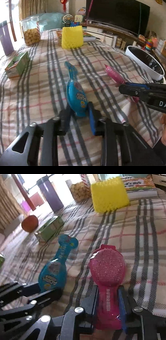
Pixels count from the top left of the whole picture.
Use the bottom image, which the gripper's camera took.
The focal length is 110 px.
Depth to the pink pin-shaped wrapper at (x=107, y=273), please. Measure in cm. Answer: About 12 centimetres.
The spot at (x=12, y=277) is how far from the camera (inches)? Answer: About 12 inches from the camera.
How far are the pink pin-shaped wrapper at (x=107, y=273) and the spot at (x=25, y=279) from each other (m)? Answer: About 0.22 metres, straight-line.
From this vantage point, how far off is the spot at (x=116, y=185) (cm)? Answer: Estimated at 20 centimetres.
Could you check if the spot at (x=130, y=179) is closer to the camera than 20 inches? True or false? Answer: True
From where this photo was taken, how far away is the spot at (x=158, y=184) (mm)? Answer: Close to 1116 millimetres.
